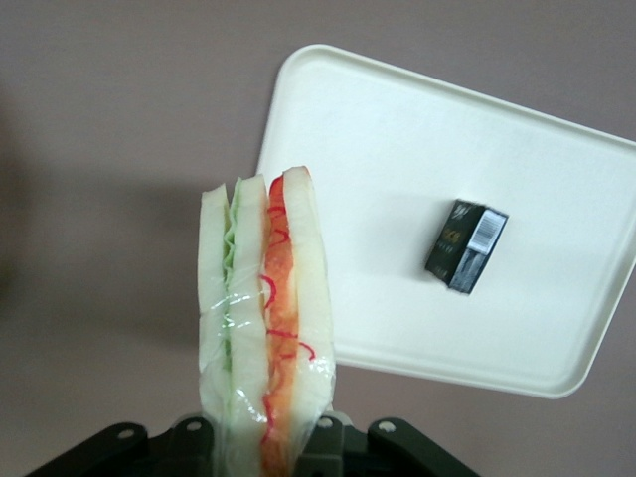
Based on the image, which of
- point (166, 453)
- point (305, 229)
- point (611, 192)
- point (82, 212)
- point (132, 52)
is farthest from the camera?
point (611, 192)

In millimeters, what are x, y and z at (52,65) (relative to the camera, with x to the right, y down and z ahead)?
(-209, -139, 299)

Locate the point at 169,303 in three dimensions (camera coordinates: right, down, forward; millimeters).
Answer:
(-137, 54, 349)

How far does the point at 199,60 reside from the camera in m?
0.310

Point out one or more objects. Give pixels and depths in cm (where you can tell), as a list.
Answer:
- clear-wrapped sandwich (264, 318)
- tray (397, 168): 34.5 cm

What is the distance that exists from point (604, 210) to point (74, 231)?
0.494m

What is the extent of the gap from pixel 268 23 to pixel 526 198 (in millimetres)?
279

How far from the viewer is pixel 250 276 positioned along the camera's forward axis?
0.134m

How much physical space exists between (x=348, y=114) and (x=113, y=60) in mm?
193

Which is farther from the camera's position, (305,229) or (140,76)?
(140,76)

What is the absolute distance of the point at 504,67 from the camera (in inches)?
13.33

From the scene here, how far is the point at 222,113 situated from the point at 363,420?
32.6 cm

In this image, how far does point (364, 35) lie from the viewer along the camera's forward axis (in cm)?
32.0

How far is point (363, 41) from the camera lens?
1.053ft

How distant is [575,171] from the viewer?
365 millimetres

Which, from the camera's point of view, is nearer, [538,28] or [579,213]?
[538,28]

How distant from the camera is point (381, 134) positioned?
0.337m

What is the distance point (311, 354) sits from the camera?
121 mm
